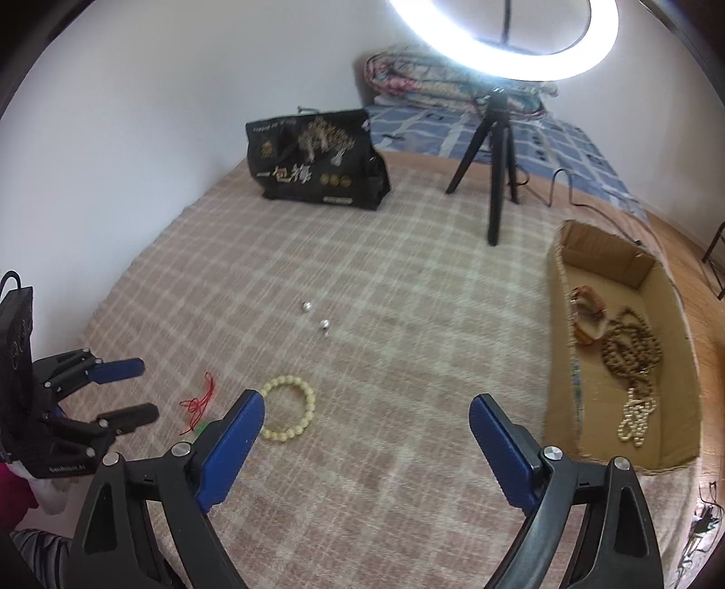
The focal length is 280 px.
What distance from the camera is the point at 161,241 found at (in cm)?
43.4

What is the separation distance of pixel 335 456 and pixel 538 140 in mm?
998

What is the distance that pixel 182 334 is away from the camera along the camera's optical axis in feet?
0.96

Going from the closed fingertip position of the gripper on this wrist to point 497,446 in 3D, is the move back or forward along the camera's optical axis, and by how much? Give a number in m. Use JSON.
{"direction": "back", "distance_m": 0.050}

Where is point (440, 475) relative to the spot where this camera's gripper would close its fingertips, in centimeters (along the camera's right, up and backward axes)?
(5.6, -8.4, -5.1)

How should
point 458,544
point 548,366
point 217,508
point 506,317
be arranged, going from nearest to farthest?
1. point 458,544
2. point 217,508
3. point 548,366
4. point 506,317

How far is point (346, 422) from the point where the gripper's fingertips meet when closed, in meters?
0.10

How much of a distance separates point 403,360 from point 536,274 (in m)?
0.20

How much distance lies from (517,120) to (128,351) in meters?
1.31

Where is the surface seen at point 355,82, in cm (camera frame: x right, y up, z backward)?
(-3.5, 96.2, -85.8)

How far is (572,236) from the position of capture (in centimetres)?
25.6

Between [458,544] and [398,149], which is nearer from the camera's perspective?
[458,544]

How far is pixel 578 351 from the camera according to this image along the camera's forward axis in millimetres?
215

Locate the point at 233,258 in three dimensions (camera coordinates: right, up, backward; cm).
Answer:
(-18.5, 8.0, -36.1)

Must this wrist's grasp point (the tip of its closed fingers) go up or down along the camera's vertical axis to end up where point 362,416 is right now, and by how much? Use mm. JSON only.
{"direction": "down", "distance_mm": 45}

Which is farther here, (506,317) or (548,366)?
(506,317)

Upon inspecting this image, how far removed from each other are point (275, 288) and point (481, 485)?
0.29 meters

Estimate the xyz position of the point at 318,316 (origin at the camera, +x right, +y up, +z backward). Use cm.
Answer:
(-4.6, -0.1, -28.2)

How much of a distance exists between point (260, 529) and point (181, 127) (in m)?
0.69

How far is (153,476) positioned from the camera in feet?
0.17

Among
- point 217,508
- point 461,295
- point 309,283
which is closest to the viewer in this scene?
point 217,508

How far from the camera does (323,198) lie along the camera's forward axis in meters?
0.40

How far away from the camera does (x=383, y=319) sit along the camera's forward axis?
0.27 metres

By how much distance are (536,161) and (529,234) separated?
391 millimetres

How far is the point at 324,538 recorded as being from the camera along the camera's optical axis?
0.16 meters

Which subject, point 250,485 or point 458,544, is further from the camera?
point 250,485

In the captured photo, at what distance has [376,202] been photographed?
0.39 metres
